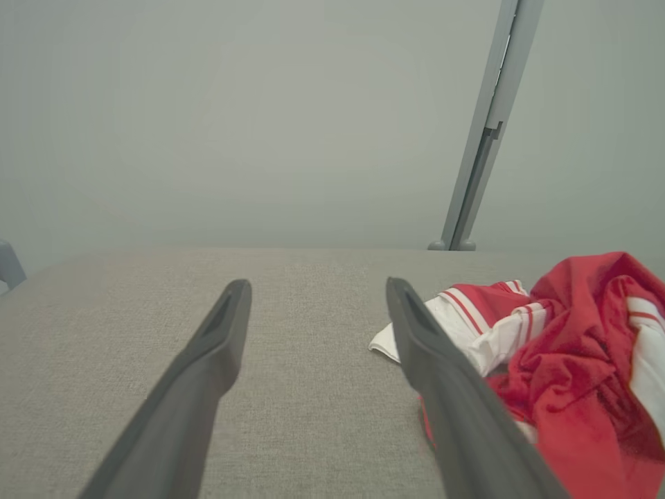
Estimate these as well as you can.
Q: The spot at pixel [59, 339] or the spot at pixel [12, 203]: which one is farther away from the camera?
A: spot at pixel [12, 203]
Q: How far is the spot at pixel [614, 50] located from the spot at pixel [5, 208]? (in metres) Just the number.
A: 1.221
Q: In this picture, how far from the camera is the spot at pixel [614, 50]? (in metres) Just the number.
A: 0.628
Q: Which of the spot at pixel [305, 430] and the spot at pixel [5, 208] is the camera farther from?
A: spot at pixel [5, 208]
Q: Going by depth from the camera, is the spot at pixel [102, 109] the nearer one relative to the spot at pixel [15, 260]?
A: yes
